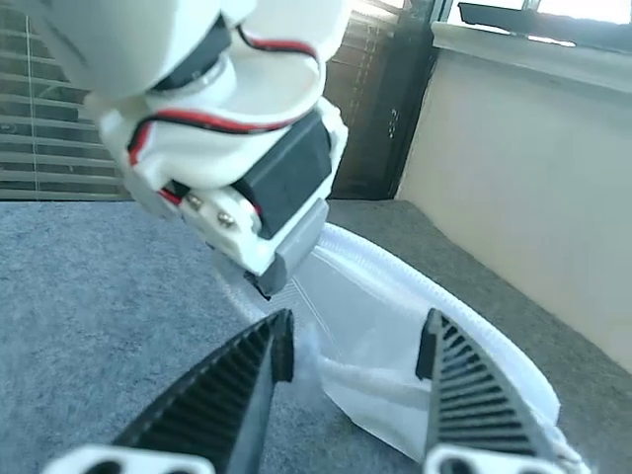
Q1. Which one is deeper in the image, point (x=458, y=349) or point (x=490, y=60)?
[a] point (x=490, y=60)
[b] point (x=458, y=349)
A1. [a] point (x=490, y=60)

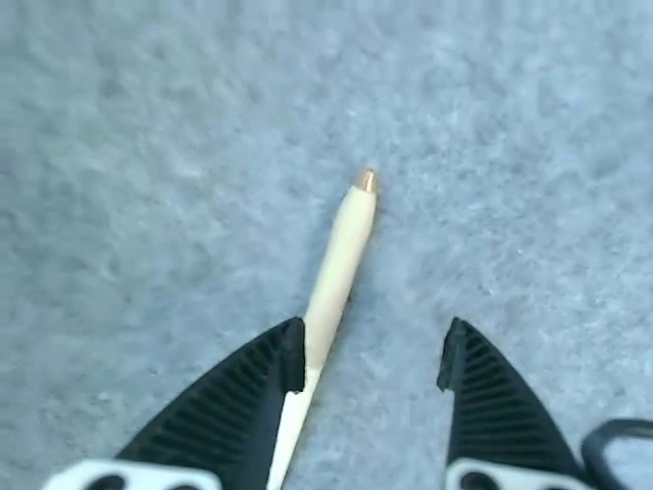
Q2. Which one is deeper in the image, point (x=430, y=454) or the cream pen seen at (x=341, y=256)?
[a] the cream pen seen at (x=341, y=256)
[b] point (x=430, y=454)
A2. [b] point (x=430, y=454)

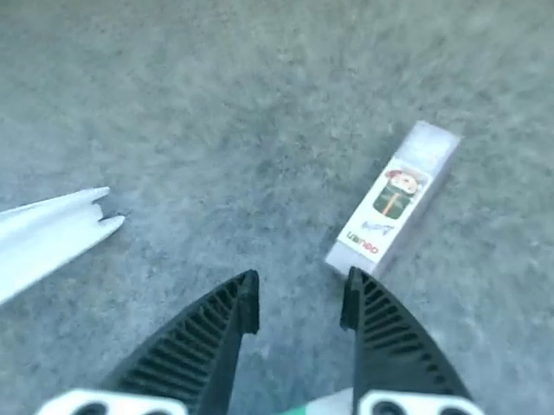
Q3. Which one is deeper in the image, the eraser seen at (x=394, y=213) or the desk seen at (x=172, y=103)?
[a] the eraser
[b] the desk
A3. [b] the desk

